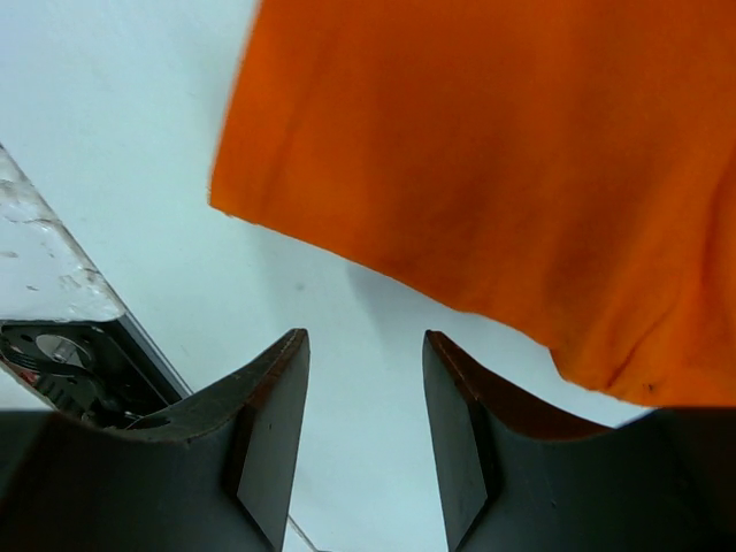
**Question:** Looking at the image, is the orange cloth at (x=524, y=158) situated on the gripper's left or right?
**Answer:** Right.

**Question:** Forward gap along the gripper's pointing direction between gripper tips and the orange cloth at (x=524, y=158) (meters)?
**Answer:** 0.03 m.

